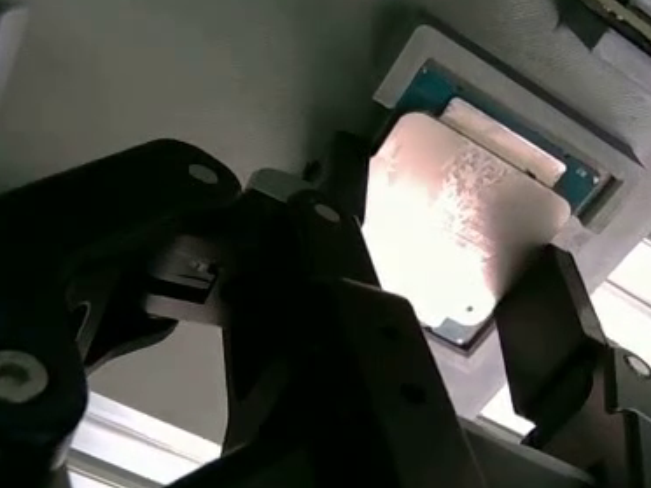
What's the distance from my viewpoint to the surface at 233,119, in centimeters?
The camera is 15.4cm from the surface at 233,119.
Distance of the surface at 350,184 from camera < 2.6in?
Nope
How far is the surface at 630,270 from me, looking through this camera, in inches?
About 6.8in from the camera.
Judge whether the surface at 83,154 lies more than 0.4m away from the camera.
Nope
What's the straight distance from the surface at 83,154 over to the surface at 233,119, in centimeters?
About 3.6cm apart.
